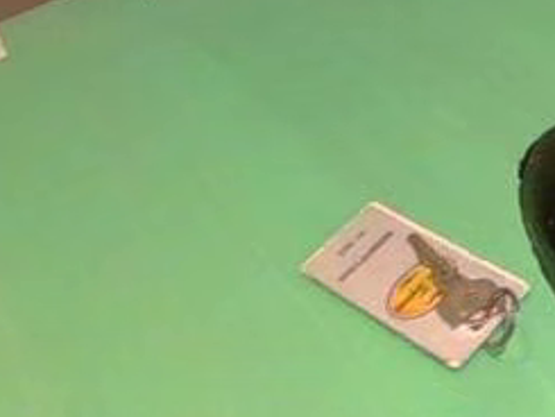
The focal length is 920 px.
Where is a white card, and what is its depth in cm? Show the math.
Location: (429, 288)
Edges: (339, 229), (494, 328)
Size in the image = √((494 - 339)² + (328 - 229)²) = 184 px
Actual size ≈ 7.7 cm
Depth = focal length × actual size / size in the image = 920 × 7.7 / 184 = 38.5 cm
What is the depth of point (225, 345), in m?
0.369
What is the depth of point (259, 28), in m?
0.547
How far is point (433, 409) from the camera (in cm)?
32.9
